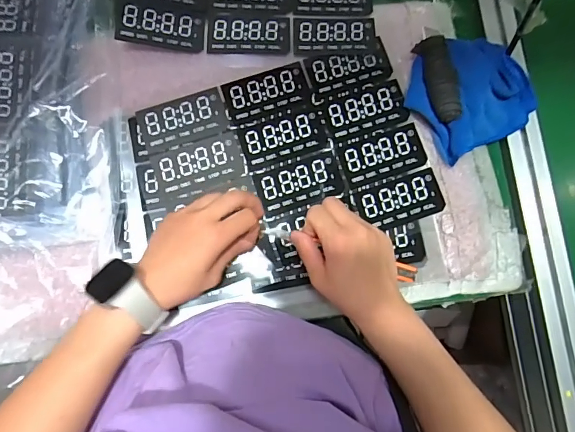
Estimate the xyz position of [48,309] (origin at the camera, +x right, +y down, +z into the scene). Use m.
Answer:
(-0.237, 0.093, 0.402)

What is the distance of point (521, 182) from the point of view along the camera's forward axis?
475 millimetres

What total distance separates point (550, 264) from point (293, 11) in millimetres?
399

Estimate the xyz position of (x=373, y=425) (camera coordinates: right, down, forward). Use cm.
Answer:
(6.2, 15.2, 30.3)

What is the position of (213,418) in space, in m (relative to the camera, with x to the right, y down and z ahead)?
(-0.044, 0.119, 0.242)

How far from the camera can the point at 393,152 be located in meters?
0.451

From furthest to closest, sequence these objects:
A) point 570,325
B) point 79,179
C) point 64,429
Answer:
point 570,325, point 79,179, point 64,429

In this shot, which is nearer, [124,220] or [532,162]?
[124,220]

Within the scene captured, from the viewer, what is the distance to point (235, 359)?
1.018ft

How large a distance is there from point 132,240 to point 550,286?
0.451m

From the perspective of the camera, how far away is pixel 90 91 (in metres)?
0.426

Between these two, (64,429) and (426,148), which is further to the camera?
(426,148)

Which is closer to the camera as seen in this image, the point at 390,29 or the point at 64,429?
the point at 64,429

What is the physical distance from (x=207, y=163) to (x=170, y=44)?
13.6 cm

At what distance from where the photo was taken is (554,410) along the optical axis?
17.89 inches

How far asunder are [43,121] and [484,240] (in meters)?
0.473

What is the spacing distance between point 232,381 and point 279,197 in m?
0.201

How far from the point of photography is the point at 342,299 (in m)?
0.370

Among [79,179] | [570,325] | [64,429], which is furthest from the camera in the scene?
[570,325]

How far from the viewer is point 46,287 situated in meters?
0.372

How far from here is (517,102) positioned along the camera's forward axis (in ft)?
1.534

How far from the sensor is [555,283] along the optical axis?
46.3 centimetres

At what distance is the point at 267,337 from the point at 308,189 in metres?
0.171
